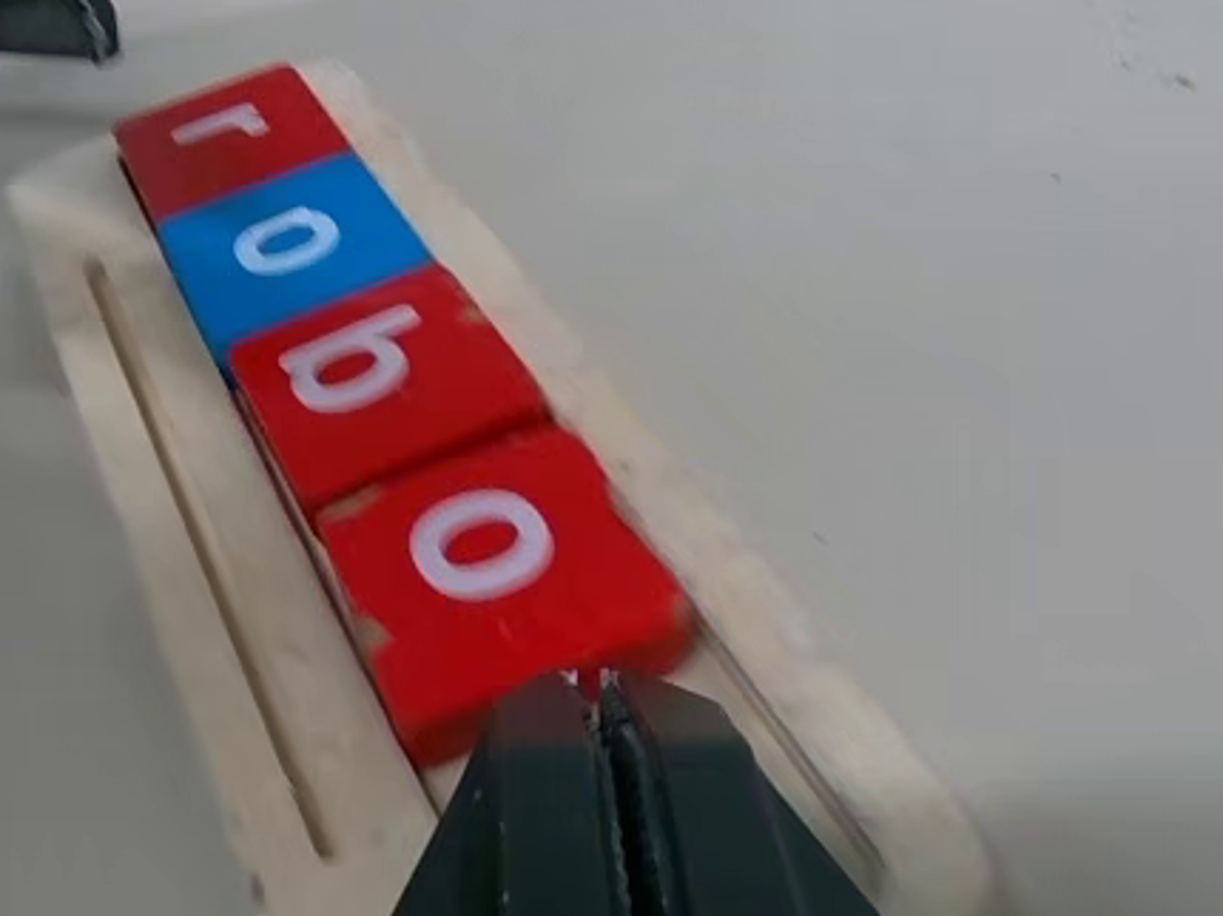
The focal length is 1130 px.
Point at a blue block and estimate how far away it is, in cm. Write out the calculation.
Position in the image: (311, 237)
Opposite edges: (191, 306), (383, 188)
Size in the image = sqrt((383 - 191)**2 + (306 - 188)**2) = 225 px
True size ~ 3.1 cm
Depth = focal length * true size / size in the image = 1130 * 3.1 / 225 = 15.6 cm
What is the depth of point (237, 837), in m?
0.106
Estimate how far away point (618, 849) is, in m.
0.071
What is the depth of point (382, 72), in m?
0.190
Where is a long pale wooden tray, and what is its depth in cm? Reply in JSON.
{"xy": [331, 815], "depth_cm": 10.4}
